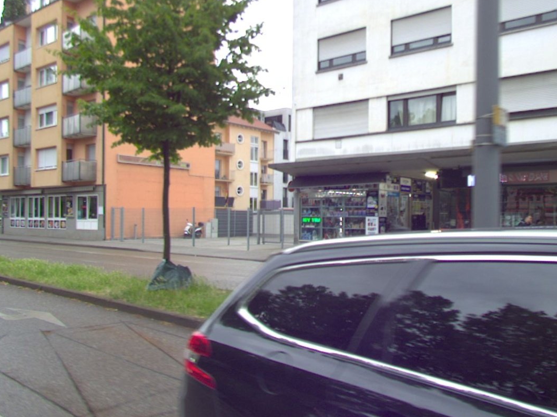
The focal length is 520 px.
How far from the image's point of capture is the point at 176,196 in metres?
39.4

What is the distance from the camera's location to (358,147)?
21.6 m

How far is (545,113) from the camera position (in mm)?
16692

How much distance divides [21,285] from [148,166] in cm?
2622

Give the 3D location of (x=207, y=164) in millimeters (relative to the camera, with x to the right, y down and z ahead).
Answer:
(-5502, -3347, 41687)

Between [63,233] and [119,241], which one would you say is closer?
[119,241]

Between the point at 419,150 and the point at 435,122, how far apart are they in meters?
1.18

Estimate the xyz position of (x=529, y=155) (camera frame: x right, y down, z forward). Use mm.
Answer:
(8135, -1685, 16409)

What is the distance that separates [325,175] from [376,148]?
2.69m

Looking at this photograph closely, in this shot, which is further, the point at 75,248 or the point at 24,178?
the point at 24,178

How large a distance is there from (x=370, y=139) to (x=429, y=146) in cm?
268

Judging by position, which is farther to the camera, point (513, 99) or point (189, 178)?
point (189, 178)

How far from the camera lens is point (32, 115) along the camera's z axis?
39792 mm

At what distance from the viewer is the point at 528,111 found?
17.2 meters

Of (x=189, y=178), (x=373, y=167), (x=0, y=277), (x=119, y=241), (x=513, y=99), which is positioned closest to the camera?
(x=0, y=277)

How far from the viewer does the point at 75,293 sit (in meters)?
10.0

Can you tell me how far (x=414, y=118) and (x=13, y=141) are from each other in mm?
33847

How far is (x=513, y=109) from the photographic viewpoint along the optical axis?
17.5 m

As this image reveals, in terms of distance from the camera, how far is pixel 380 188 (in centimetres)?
2139

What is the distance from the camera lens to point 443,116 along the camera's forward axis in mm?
19524

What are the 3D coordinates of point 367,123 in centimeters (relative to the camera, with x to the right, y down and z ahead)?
(369, -339, 2134)

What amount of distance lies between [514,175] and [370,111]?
6376 mm

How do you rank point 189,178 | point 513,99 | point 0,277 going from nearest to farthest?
point 0,277
point 513,99
point 189,178
